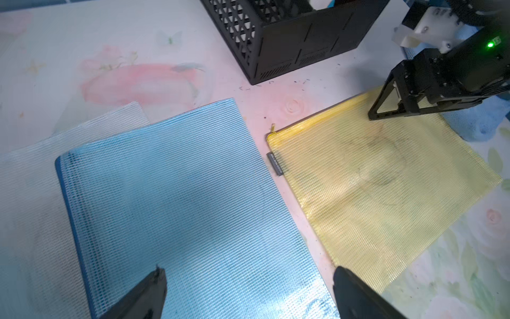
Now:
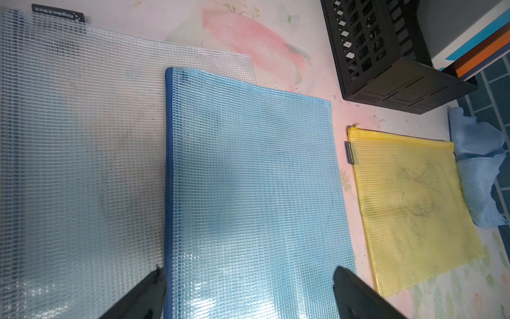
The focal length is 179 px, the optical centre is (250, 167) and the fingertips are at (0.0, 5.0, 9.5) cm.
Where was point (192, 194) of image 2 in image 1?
[109, 257]
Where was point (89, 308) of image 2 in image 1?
out of view
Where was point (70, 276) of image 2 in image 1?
out of view
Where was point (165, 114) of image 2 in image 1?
[66, 198]
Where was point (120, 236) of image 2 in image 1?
out of view
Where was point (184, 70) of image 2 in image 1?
[71, 152]
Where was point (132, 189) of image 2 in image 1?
[54, 277]
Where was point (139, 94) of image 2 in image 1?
[42, 192]
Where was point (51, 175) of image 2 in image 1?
out of view
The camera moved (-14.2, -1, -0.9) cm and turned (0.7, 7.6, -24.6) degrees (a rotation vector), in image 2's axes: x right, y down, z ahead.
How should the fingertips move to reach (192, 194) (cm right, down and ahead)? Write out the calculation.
Same point in image 1: (109, 257)
Lens distortion: small
Without the rotation = (109, 257) rotated by (-0.7, -7.6, 24.6) degrees = (35, 190)
Shift in x = 35 - 192 = -157 px
Pixels from centre = 35 - 250 = -215 px
Depth = (focal length · move right - pixels from centre · move ahead) / shift = (179 · (-14.2) - (-215) · (-0.9)) / (-157) = (-2541.8 - 193.5) / (-157) = -2735.3 / (-157) = 17.4 cm
Right of the camera = (x - centre x) · depth / focal length = (192 - 250) · 17.4 / 179 = -5.6 cm
Down from the camera = (y - centre y) · depth / focal length = (194 - 167) · 17.4 / 179 = 2.6 cm
Offset = (right, down, depth) - fingertips = (-5.6, 2.6, 17.4) - (0.0, 5.0, 9.5) = (-5.6, -2.4, 7.9) cm
Between the fingers? no
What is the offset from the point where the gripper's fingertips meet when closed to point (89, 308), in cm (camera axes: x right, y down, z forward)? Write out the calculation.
Same point in image 1: out of view, so can't triangulate
Estimated depth ≈ 13.3 cm
Right of the camera ≈ -12.0 cm
Down from the camera ≈ 9.8 cm
Offset = (right, down, depth) - fingertips = (-12.0, 9.8, 13.3) - (0.0, 5.0, 9.5) = (-12.0, 4.8, 3.8) cm
Between the fingers? no
